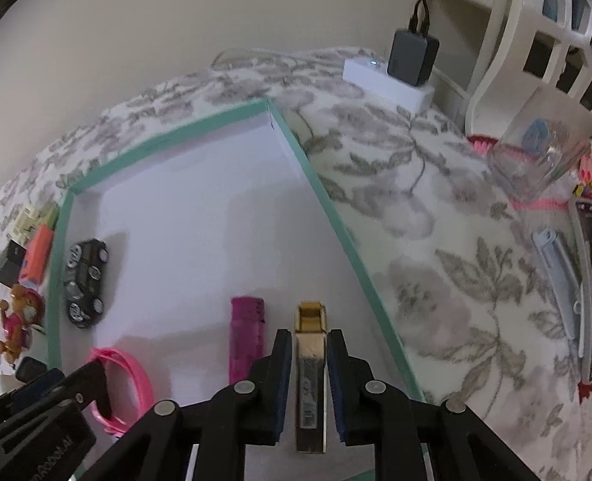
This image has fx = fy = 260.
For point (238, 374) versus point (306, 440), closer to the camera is point (306, 440).
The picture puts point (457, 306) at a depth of 15 cm.
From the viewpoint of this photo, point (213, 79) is 33 cm away.
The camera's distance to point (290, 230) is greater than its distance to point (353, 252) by 4 cm.
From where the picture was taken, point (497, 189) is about 21 cm away.
